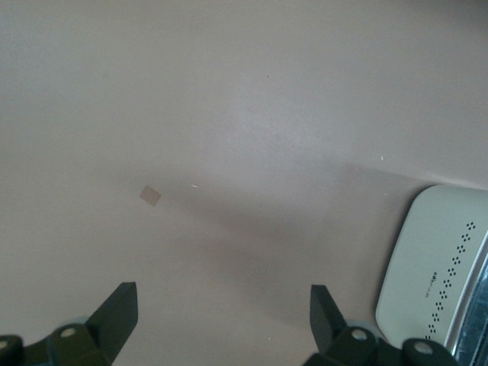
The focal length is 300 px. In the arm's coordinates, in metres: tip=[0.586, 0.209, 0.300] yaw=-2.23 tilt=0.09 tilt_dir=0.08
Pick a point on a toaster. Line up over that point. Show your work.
Toaster: pixel (438, 274)
Spot straight below the gripper: (248, 212)
Offset right in the image ≈ 0.220 m
Offset up in the image ≈ -0.054 m
Image right, in the arm's axes = (cos(yaw), sin(yaw)) = (cos(-2.23), sin(-2.23)) = (-0.612, -0.790)
Image up, in the arm's axes = (-sin(yaw), cos(yaw)) = (0.790, -0.612)
Move = offset right × image right + offset up × image up = 0.220 × (-0.612, -0.790) + (-0.054) × (0.790, -0.612) = (-0.177, -0.141) m
Goal = tip + move = (0.586, 0.209) + (-0.177, -0.141) = (0.409, 0.068) m
Length of the move = √((-0.177)² + (-0.141)²) = 0.226 m
Lined up before the move (within 0.02 m)? 0.226 ≥ 0.02, so no
